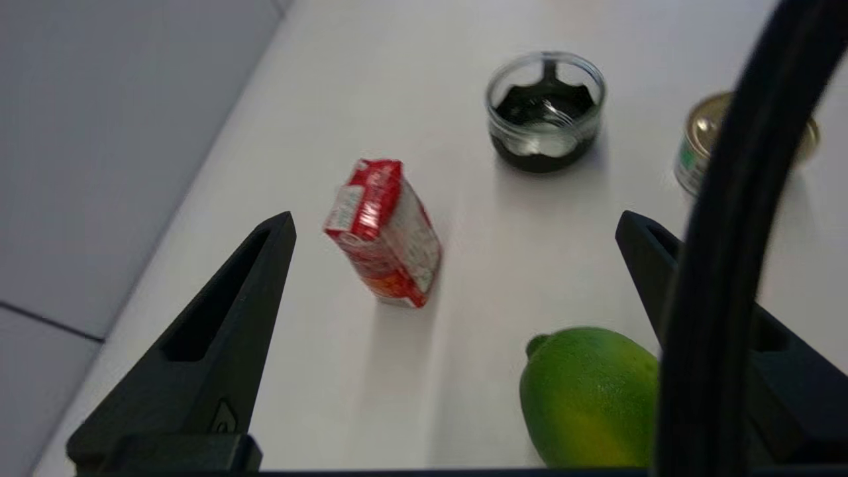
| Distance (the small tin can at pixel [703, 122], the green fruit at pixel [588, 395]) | 18.8 centimeters |
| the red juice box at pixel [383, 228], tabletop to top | 8.9 centimeters |
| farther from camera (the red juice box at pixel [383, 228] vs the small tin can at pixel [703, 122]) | the small tin can |
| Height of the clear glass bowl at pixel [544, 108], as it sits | 5.1 centimeters |
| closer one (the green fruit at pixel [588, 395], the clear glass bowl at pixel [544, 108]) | the green fruit |
